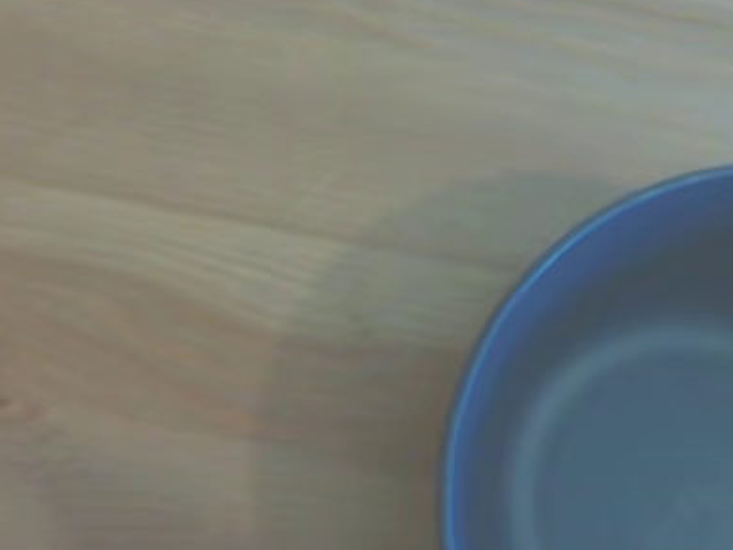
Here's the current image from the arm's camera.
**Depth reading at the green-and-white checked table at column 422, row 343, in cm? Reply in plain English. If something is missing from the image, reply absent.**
absent

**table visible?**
Yes.

